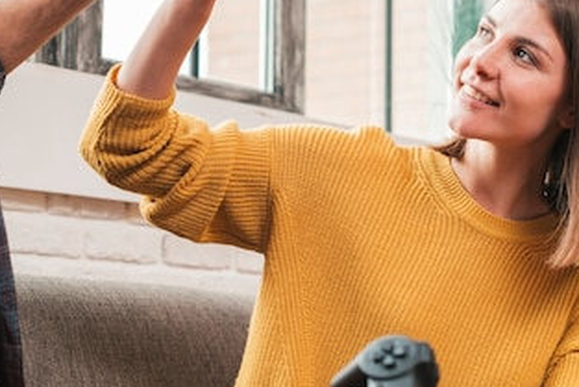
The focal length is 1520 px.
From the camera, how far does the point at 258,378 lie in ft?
6.16

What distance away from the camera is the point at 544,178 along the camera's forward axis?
6.82 feet

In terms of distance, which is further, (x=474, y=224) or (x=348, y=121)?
(x=348, y=121)

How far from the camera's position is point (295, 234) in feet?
6.25

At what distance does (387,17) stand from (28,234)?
1510 millimetres

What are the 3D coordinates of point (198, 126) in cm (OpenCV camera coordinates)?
(-11, -8, 182)

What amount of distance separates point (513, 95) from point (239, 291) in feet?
3.64

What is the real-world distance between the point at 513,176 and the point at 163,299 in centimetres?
55

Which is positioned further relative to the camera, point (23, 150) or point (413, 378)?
point (23, 150)

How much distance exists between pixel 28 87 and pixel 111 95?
810 mm

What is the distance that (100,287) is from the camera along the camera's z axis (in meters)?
2.15

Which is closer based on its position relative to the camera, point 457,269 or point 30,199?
point 457,269

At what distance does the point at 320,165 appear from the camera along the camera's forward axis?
6.33 feet

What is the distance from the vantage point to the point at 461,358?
6.36 ft

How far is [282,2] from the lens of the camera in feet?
10.8

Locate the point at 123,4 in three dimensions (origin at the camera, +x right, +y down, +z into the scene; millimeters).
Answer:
(-327, -371, 2969)

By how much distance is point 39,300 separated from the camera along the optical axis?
2.02m

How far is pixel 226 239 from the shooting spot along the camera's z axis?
1.93 meters

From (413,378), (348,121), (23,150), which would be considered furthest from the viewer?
(348,121)

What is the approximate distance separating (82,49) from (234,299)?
0.68 metres

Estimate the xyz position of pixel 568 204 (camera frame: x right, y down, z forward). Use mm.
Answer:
(361, 14, 1997)

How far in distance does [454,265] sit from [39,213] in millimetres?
857

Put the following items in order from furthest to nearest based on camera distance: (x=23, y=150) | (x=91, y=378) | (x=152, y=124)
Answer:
(x=23, y=150) → (x=91, y=378) → (x=152, y=124)
